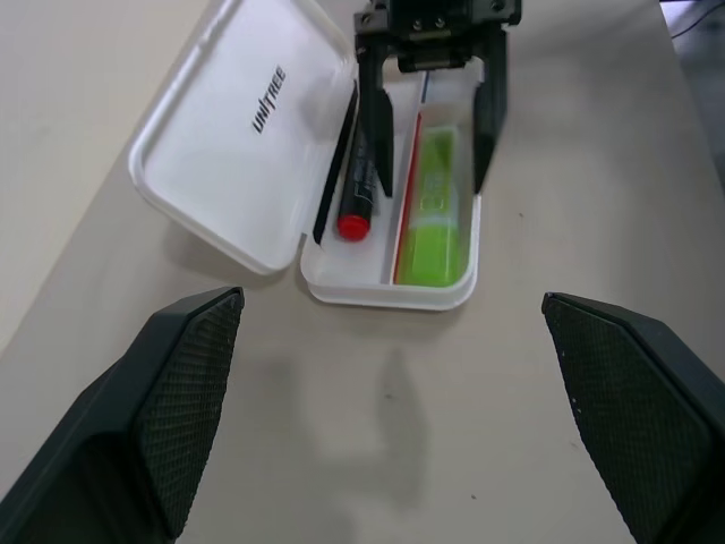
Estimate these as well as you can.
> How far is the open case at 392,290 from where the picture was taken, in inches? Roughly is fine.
Roughly 9 inches from the viewpoint.
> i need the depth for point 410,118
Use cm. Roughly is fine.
29 centimetres from the camera.
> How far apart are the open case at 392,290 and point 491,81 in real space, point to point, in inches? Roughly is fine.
About 4 inches apart.
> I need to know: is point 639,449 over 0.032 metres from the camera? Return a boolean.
True
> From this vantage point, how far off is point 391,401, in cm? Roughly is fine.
20 centimetres or so.
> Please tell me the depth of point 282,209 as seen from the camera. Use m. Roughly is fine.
Looks like 0.26 metres.
